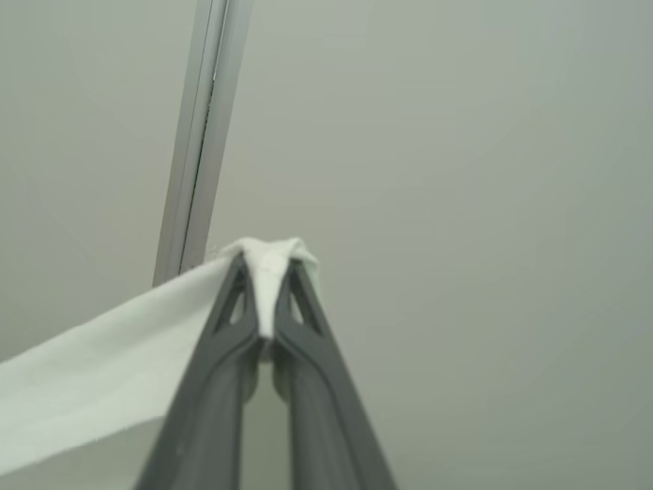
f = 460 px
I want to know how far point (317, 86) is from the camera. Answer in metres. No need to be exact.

around 0.63 metres

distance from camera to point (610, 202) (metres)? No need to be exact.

around 0.67 metres

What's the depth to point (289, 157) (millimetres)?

around 648 millimetres

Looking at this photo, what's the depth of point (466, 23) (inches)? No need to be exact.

around 25 inches

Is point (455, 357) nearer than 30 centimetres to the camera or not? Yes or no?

no

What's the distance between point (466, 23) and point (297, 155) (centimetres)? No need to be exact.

around 28 centimetres

